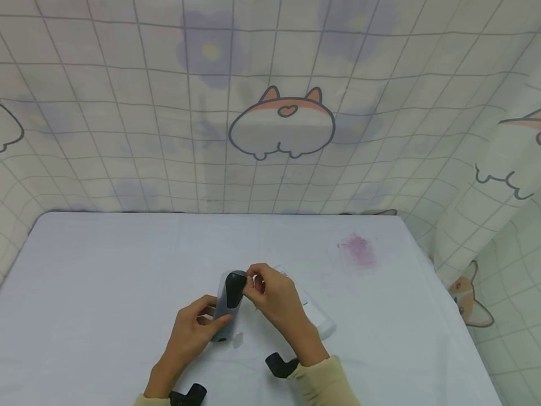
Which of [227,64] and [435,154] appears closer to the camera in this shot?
[227,64]

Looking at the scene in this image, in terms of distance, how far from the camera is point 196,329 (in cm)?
46.1

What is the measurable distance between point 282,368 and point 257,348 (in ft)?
0.39

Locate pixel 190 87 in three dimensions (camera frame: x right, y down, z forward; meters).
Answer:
(-0.138, -0.219, 0.469)

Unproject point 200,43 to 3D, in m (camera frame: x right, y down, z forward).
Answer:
(-0.107, -0.268, 0.416)

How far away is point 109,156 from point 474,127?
0.81m

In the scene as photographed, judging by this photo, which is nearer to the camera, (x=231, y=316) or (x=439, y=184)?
(x=231, y=316)

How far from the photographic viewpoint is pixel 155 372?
1.437ft

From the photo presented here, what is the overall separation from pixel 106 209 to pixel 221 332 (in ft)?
1.62

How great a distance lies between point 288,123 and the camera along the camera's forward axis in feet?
1.82

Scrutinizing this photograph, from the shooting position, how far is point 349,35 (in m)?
0.44

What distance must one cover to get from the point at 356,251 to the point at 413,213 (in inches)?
9.83

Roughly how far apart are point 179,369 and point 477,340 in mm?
707

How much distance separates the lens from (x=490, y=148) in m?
0.63

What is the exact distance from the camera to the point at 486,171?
63.3 centimetres

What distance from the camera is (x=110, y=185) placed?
25.97 inches

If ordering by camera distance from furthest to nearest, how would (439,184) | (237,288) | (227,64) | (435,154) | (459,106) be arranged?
(439,184), (435,154), (459,106), (237,288), (227,64)

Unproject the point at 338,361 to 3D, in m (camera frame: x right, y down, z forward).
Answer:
(0.106, 0.276, 0.455)

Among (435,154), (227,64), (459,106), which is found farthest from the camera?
(435,154)

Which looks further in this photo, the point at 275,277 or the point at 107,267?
the point at 107,267

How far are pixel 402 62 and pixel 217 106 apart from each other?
31.9 centimetres

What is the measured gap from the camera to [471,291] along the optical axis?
78.7 centimetres

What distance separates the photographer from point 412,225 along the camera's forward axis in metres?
0.88
